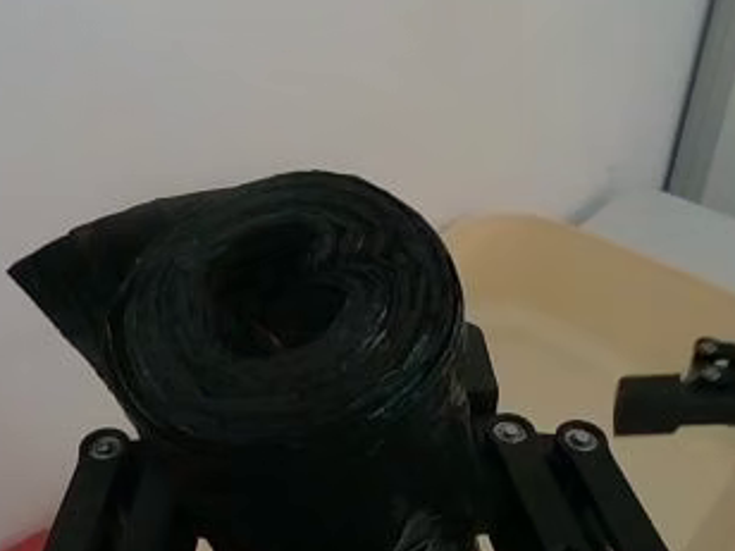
### More than 30 centimetres between the camera and pixel (588,363)?
yes

### More than 50 centimetres between the camera and pixel (628,132)?
yes

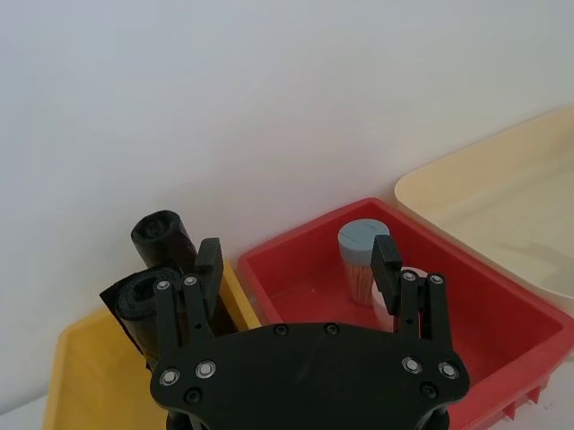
### More than 50 centimetres between the camera and pixel (70,227)?
no

### More than 100 centimetres between the camera and pixel (471,183)?
no

